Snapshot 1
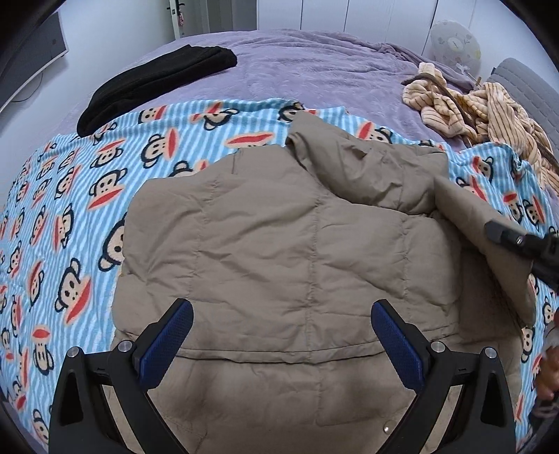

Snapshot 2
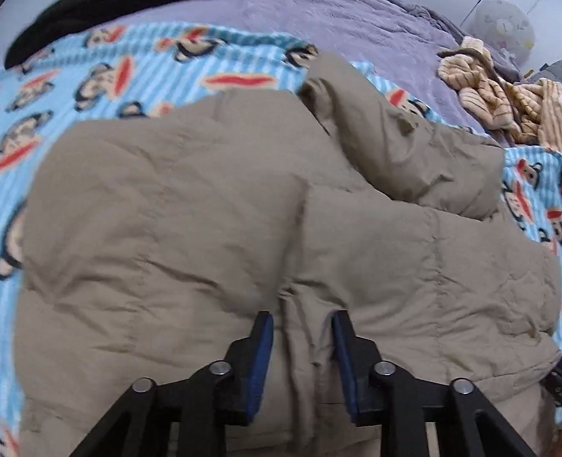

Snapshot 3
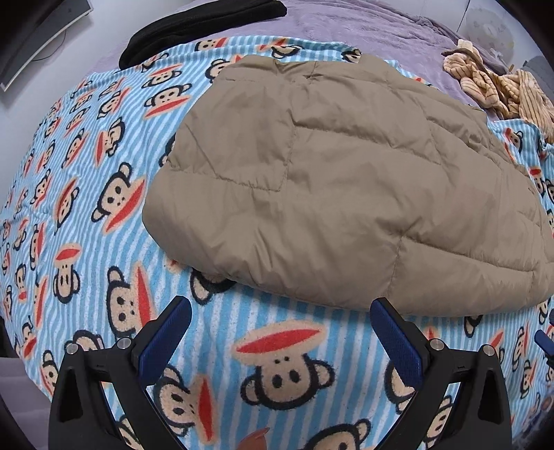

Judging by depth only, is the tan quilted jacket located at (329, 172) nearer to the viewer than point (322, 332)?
Yes.

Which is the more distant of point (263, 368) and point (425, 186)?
point (263, 368)

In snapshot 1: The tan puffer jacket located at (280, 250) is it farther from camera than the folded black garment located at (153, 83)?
No.

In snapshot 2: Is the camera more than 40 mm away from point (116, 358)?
Yes.

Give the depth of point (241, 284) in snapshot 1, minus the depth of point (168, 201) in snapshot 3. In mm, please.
25

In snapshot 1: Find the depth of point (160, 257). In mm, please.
175

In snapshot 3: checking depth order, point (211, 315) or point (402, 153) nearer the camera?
point (402, 153)

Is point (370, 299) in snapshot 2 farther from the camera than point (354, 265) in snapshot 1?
No.

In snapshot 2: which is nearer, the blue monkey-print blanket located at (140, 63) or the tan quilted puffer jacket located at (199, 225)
tan quilted puffer jacket

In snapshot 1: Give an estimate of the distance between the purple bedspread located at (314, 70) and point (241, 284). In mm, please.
611

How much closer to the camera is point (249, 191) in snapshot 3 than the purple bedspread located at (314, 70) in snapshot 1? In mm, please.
319

